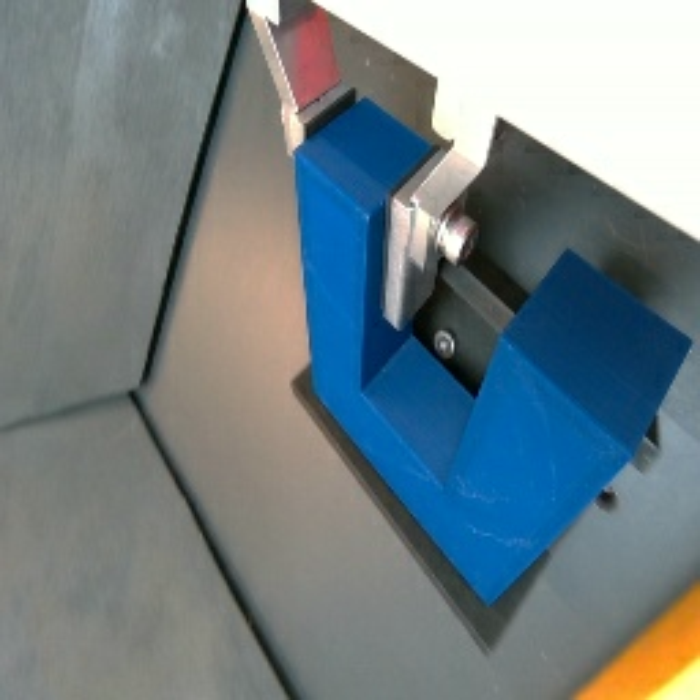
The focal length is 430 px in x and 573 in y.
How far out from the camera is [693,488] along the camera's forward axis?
15.0cm

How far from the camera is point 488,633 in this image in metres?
0.160

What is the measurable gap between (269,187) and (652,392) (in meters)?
0.218

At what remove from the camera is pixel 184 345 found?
320 millimetres

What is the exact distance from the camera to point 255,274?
0.890 feet

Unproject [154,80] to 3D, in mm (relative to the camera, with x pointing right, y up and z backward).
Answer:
(-119, 128, -267)

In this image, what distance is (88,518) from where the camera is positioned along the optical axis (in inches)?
12.64

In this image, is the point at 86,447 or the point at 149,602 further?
the point at 86,447

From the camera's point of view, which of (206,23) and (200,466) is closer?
(206,23)

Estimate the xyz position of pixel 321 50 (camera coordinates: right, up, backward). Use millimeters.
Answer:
(-6, 67, -127)

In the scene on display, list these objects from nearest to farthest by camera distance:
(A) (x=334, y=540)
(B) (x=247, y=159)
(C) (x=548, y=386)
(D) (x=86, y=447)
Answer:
(C) (x=548, y=386) < (A) (x=334, y=540) < (B) (x=247, y=159) < (D) (x=86, y=447)

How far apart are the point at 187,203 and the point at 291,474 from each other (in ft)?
0.542

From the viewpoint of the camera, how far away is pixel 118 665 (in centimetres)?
27.9

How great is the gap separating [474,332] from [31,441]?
1.178 feet

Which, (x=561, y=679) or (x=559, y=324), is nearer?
(x=559, y=324)

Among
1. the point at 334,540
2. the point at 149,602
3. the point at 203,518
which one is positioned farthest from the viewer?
the point at 203,518

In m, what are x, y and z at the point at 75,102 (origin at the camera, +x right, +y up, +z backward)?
(-0.171, 0.119, -0.270)

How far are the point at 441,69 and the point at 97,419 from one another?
366 millimetres

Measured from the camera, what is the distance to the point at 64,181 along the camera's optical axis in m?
0.287

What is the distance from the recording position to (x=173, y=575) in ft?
0.992

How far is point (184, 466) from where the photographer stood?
332mm

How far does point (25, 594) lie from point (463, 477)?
0.325 metres

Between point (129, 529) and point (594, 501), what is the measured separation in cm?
30.4
